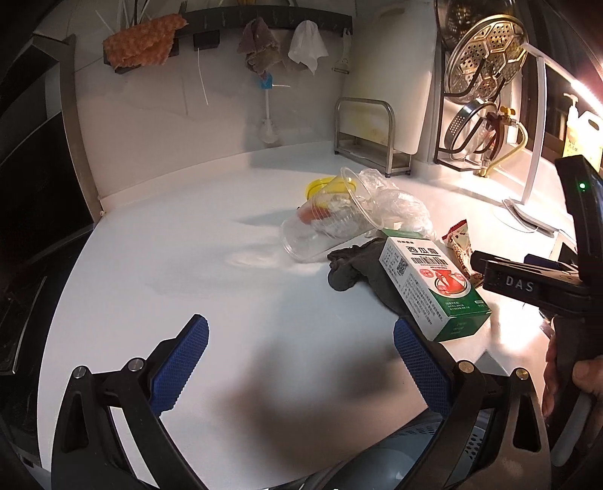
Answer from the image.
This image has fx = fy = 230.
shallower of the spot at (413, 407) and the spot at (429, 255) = the spot at (413, 407)
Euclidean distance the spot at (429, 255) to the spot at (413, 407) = 4.8 inches
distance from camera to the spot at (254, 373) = 6.2 inches
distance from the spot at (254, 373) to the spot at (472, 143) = 26.2 inches
